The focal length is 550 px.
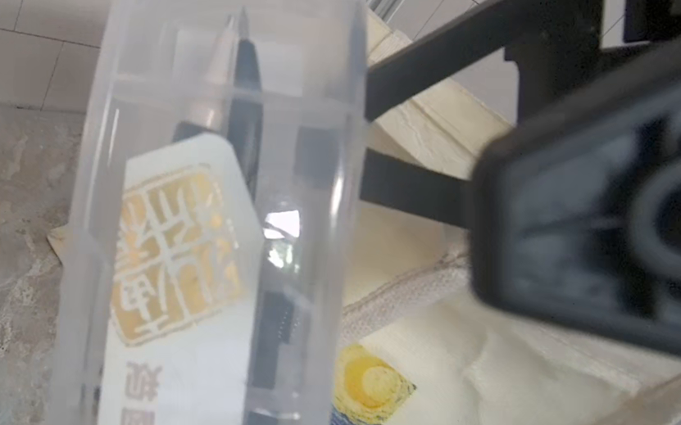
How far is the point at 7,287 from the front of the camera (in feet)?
1.230

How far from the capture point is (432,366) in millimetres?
272

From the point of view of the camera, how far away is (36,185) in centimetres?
46.2

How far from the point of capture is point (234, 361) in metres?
0.084

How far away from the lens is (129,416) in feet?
0.259

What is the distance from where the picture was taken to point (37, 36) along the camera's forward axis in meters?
0.524

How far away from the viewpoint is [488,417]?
0.900ft

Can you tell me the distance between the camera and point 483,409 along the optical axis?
0.274 metres
